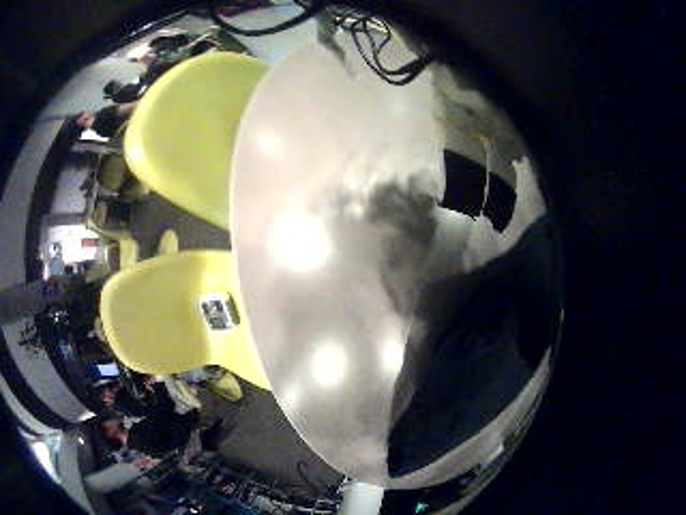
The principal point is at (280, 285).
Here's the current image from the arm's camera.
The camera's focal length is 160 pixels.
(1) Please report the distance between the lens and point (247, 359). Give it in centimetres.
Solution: 57.5
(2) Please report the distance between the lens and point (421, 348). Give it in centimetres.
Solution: 8.6
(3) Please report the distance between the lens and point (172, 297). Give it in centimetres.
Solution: 52.7
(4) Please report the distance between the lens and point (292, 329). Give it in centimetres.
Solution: 12.7
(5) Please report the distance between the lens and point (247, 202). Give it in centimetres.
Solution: 12.7
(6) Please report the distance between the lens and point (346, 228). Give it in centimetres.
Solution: 9.9
